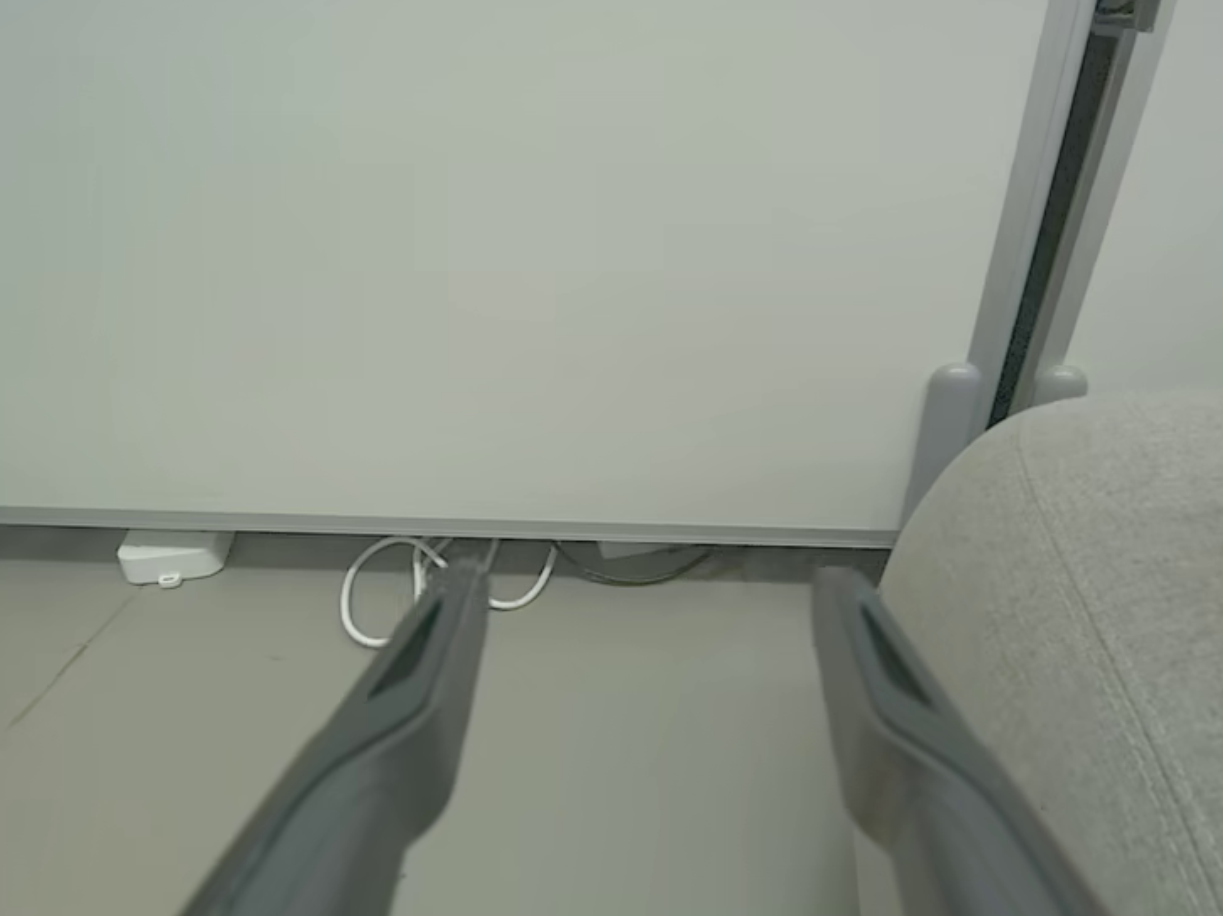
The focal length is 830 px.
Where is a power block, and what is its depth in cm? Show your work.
Position in the image: (176, 556)
Endpoints: (118, 557), (224, 560)
Span in pixels = √((224 − 118)² + (560 − 557)²) = 106 px
True span ≈ 9.6 cm
Distance = focal length × true span ÷ span in pixels = 830 × 9.6 ÷ 106 = 75.2 cm
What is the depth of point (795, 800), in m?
0.595
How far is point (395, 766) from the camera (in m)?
0.077
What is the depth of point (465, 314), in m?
0.624
